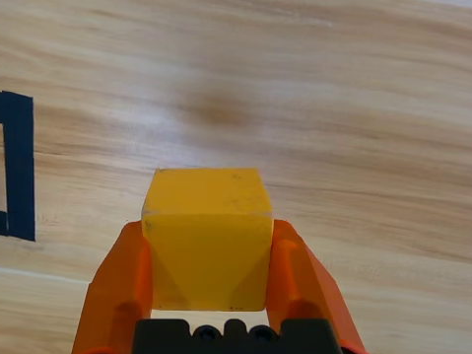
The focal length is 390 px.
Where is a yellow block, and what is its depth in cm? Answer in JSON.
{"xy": [207, 217], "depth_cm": 12.1}
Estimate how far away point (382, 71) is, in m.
0.220
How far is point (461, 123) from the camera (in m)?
0.231
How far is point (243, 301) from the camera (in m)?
0.135
